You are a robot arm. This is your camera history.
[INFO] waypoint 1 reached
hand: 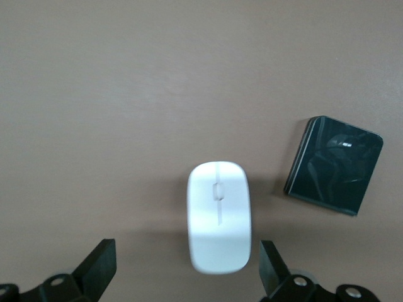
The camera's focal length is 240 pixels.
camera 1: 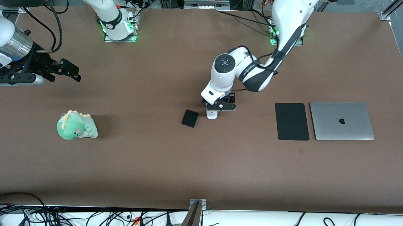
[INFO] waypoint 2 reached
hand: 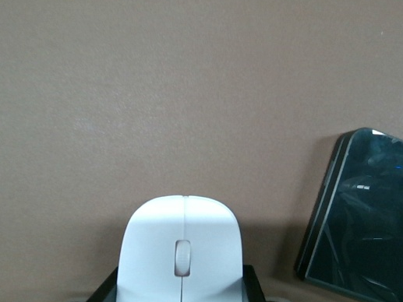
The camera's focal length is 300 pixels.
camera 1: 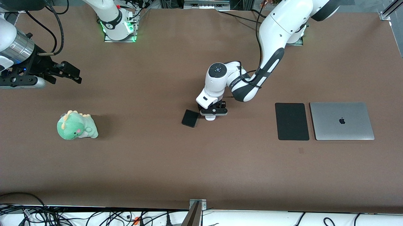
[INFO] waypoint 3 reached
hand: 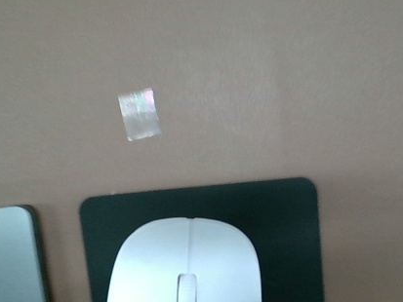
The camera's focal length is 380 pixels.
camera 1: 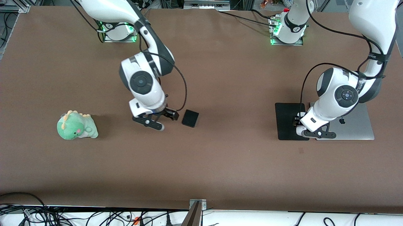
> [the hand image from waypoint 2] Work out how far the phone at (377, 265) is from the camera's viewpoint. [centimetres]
14.7
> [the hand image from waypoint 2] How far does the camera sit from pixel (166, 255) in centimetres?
13.7
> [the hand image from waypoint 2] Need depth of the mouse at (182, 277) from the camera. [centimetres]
13.4
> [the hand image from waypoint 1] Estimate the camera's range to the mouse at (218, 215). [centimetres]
23.4
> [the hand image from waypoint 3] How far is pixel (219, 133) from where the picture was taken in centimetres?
25.1
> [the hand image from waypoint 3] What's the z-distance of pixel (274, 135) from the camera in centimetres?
24.8
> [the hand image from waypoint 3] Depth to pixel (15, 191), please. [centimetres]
26.1
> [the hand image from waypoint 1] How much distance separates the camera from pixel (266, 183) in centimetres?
24.7
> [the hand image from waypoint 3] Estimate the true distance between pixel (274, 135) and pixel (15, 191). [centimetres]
18.1
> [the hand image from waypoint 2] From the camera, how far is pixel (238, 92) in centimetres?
16.4
